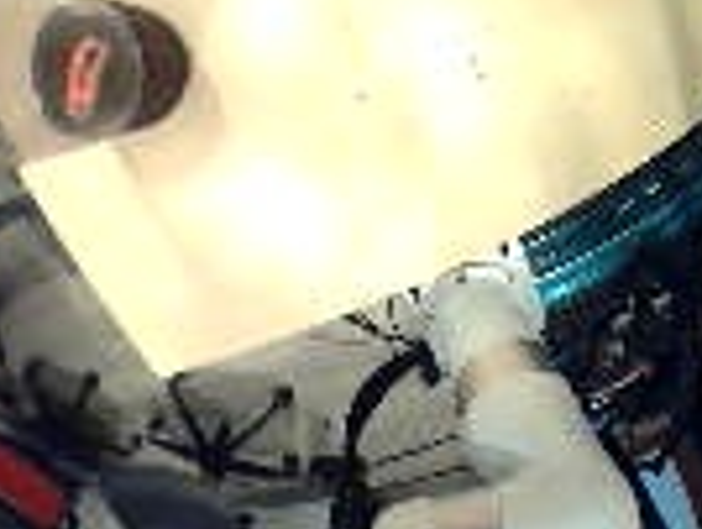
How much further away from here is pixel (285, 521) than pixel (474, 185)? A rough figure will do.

about 116 cm

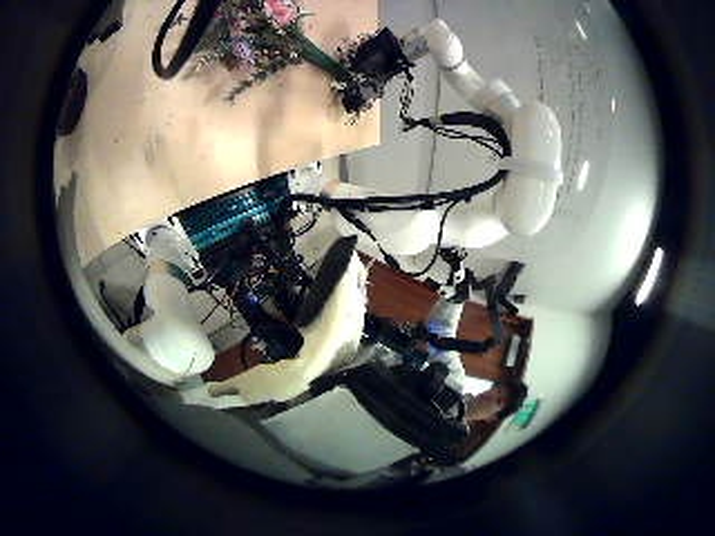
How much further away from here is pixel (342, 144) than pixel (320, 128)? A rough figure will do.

about 10 cm

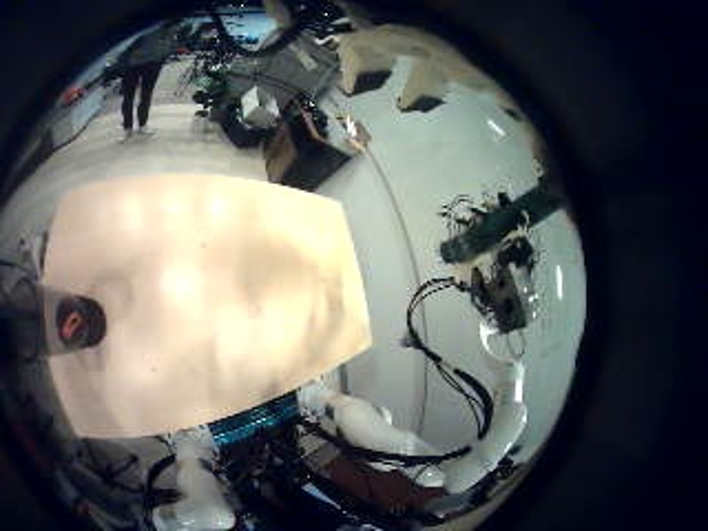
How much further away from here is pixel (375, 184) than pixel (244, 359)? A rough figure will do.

about 58 cm

